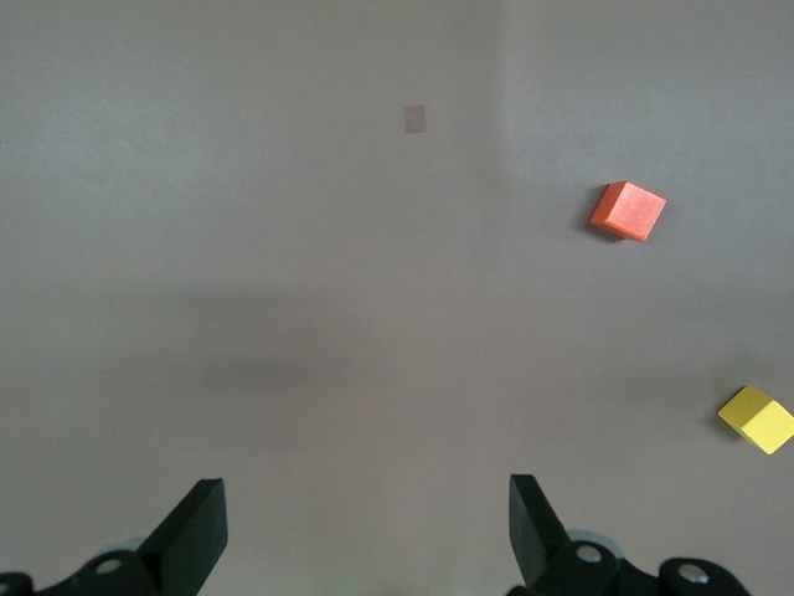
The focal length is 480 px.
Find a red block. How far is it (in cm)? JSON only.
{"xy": [627, 211], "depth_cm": 50.9}
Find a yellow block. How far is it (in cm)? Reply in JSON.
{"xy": [757, 416], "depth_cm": 54.8}
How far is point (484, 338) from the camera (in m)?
0.59
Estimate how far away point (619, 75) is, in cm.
52.7
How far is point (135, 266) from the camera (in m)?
0.59
